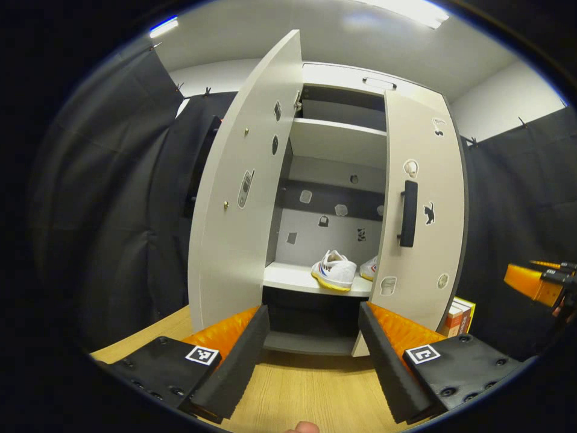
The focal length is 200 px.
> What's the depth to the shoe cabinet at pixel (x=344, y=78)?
roughly 43.5cm
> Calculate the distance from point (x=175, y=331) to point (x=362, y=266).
roughly 73.2cm
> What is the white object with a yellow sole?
It is a shoe.
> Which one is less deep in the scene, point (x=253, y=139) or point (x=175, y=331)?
point (x=253, y=139)
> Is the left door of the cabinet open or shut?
The left door of the cabinet is open.
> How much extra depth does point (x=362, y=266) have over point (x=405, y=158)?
roughly 19.5cm
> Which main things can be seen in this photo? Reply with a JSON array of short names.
["cabinet", "shoes", "stickers", "door handle", "black curtains", "ceiling lights", "gripper fingers", "wooden surface"]
